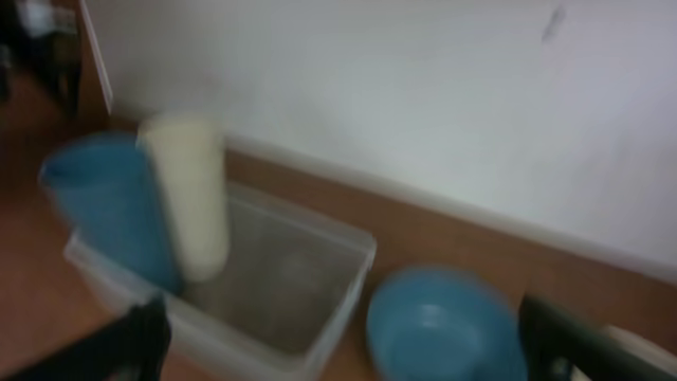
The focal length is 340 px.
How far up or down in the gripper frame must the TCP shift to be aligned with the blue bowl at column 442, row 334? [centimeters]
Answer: Go 26.7 centimeters down.
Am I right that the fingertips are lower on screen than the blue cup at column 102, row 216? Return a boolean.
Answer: True.
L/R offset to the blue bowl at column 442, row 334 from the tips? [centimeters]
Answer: 13.0 centimeters to the right, roughly.
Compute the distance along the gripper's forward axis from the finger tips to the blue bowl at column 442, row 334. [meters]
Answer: Approximately 0.238 meters.
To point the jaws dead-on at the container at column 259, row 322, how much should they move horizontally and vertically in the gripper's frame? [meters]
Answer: The gripper should go 0.095 meters to the left and 0.253 meters down.
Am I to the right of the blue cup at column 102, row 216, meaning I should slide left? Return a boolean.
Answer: true
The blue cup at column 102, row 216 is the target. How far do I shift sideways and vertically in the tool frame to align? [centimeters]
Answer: The sideways and vertical offset from the gripper's axis to the blue cup at column 102, row 216 is 22.0 centimeters to the left and 8.4 centimeters down.
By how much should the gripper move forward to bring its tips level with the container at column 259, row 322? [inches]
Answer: Estimated 9.6 inches.
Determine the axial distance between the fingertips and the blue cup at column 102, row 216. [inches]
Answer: About 8.1 inches.
